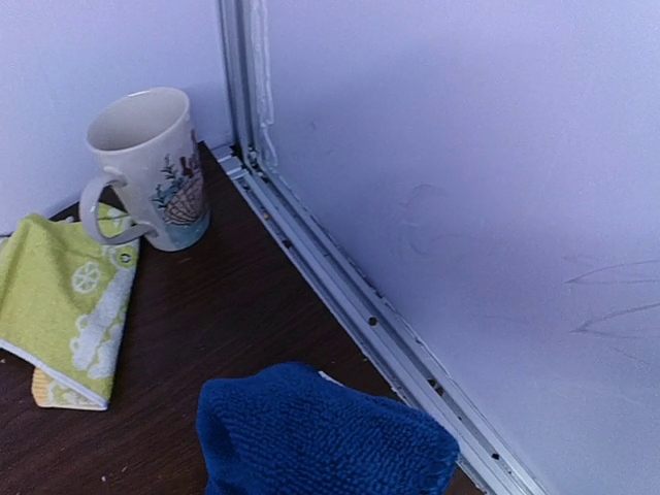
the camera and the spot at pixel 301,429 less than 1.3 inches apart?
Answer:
no
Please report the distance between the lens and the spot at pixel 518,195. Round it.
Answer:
7 inches
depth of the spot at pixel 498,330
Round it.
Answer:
9 inches
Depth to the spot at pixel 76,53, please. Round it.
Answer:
10 inches
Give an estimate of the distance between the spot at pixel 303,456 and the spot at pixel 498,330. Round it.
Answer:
8 inches
